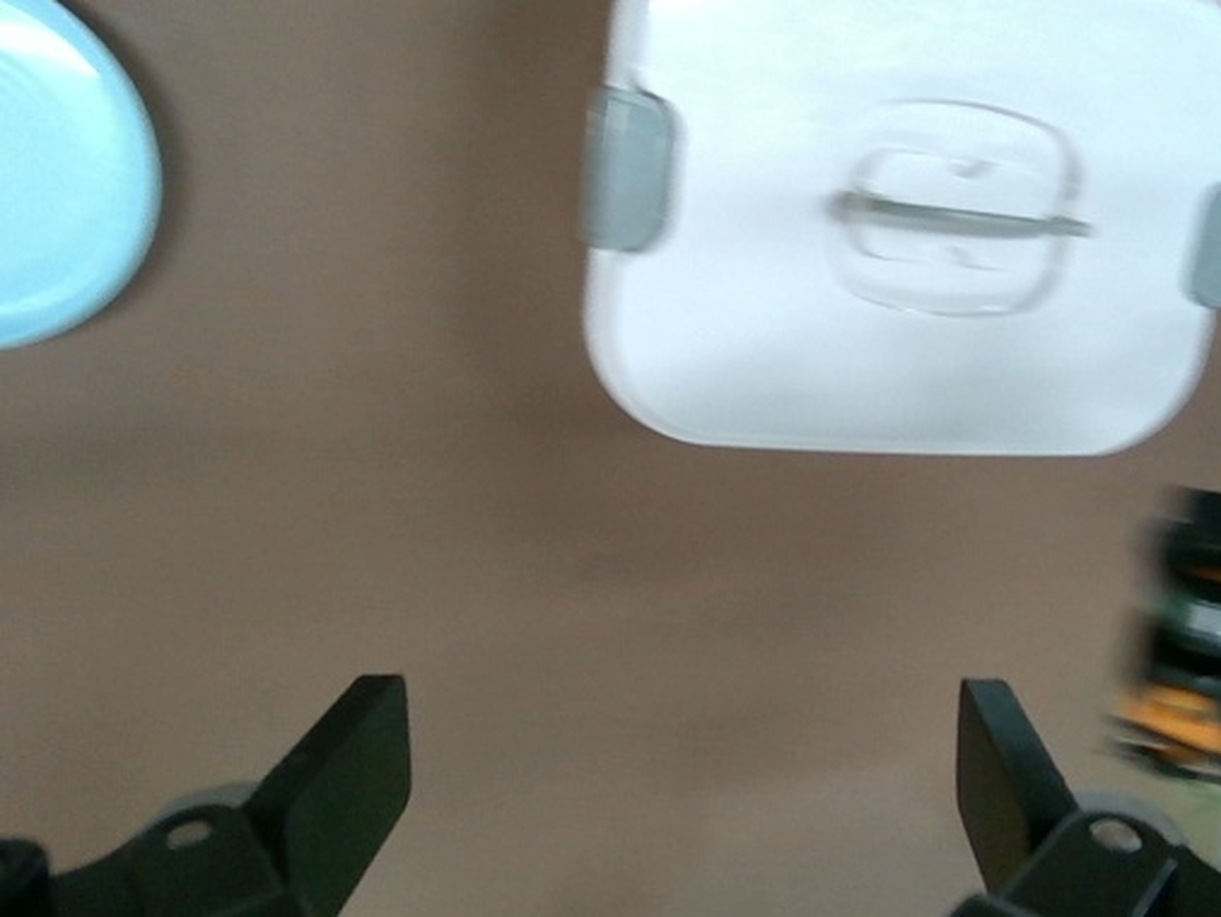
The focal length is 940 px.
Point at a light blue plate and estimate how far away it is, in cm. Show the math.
Location: (61, 160)
Opposite edges: (60, 6), (60, 331)
Size in the image = 331 - 6 = 325 px
True size: about 15.4 cm
Distance = focal length * true size / size in the image = 940 * 15.4 / 325 = 44.5 cm
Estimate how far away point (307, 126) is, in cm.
48.4
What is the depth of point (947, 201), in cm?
42.9
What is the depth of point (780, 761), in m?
0.68
